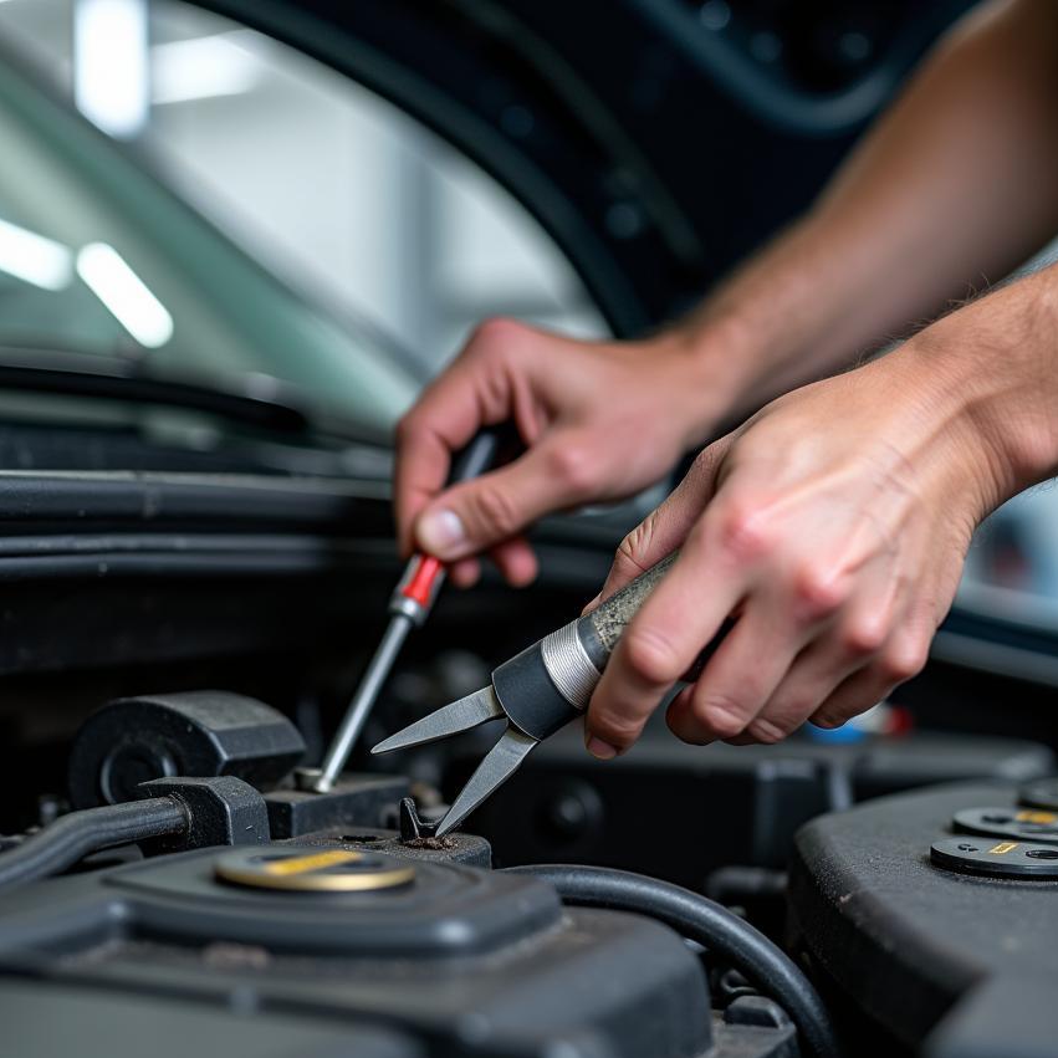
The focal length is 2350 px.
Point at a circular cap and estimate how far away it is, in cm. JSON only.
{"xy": [313, 869], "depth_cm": 73.8}
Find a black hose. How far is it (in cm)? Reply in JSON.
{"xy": [710, 938], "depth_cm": 79.7}
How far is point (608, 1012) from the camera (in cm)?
68.5
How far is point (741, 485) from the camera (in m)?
0.845
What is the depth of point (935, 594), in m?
0.892
